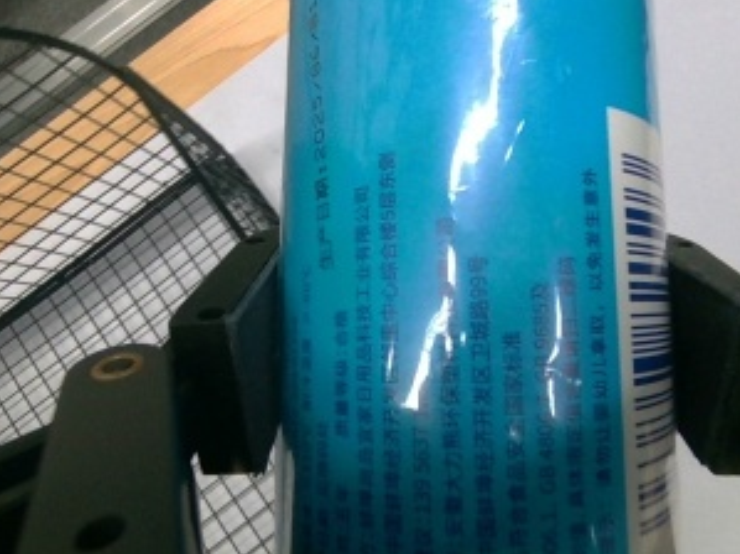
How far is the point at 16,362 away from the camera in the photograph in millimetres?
320

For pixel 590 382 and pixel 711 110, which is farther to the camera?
pixel 711 110

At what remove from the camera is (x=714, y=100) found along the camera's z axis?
272mm

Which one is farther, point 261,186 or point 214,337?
point 261,186

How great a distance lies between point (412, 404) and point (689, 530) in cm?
26.1

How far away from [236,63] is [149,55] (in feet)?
0.19

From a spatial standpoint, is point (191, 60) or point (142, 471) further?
point (191, 60)

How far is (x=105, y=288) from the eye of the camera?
314 millimetres

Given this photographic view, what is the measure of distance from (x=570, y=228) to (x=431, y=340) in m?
0.02

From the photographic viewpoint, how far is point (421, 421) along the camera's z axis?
0.224 ft

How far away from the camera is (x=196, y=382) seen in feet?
0.26

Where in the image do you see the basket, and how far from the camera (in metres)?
(38, 241), 0.292 metres

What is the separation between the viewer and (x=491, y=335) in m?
0.07

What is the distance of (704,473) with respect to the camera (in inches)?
9.88

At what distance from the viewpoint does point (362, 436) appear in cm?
7.2

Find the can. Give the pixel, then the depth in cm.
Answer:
[466,288], 6.9 cm

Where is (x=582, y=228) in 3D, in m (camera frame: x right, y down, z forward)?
(0.029, -0.006, 0.069)

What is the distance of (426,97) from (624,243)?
0.03 metres

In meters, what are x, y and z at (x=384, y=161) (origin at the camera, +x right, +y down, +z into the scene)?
(0.002, -0.016, 0.073)
